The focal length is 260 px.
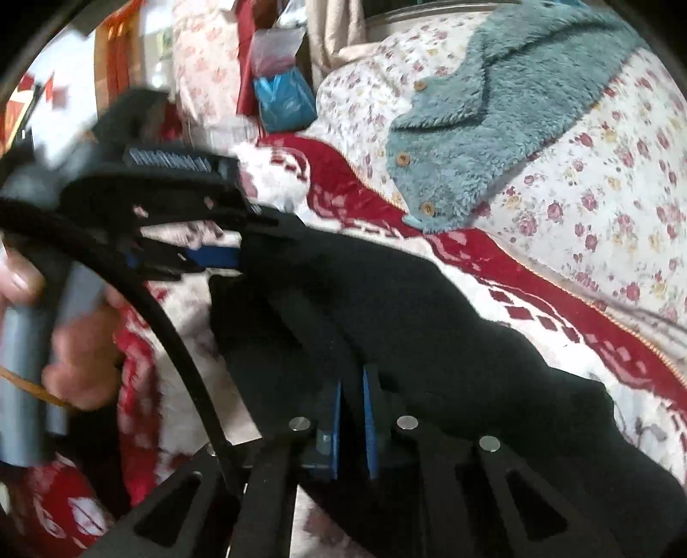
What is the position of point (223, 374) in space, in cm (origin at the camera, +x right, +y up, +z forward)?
(-8.3, -4.9, 16.1)

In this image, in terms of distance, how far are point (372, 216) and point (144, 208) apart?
1.255 ft

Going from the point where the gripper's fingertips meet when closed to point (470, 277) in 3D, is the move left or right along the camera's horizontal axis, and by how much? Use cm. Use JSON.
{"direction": "right", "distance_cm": 13.3}

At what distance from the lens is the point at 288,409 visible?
0.430 ft

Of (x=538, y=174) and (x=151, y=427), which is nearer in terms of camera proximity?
(x=151, y=427)

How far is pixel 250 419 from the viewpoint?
14.1 centimetres

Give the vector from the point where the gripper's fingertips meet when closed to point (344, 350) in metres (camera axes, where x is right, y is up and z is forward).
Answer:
(-0.002, 0.012, 0.001)

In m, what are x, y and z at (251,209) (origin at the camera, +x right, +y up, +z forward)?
(-0.049, 0.048, 0.124)

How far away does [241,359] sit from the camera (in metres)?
0.16

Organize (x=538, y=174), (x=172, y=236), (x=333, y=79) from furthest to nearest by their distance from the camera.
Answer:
(x=333, y=79)
(x=172, y=236)
(x=538, y=174)

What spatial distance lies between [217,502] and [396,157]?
51.5 cm

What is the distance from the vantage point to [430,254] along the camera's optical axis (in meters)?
0.27

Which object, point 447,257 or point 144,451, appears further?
point 447,257

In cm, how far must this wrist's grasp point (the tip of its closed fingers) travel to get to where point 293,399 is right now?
3.4

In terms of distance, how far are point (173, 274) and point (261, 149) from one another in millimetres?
460

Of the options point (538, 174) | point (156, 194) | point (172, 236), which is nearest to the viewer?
point (156, 194)

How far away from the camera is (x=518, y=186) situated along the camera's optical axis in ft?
0.97

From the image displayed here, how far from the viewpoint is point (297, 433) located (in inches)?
2.86

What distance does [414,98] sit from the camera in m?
0.39

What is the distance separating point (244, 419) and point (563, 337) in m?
0.27

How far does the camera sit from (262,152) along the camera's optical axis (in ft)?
1.55

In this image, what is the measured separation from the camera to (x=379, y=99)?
1.582 feet

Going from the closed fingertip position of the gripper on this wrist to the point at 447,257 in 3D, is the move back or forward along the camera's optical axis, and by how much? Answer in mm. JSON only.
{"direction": "forward", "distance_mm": 156}

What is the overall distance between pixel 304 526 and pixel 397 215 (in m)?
0.43

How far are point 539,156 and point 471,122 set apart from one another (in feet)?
0.41

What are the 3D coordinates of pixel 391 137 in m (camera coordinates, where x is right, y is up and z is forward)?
(0.089, 0.320, 0.434)
